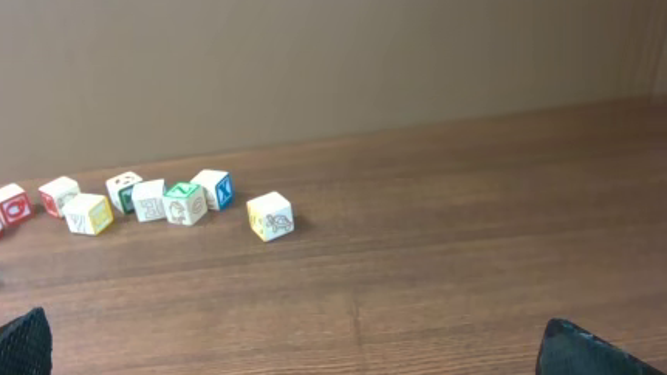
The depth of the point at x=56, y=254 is 18 inches.
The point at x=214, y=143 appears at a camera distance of 25 inches.
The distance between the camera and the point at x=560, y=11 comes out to 24 inches.
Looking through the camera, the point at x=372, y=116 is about 25 inches away.
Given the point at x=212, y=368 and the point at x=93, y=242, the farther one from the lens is the point at x=93, y=242.
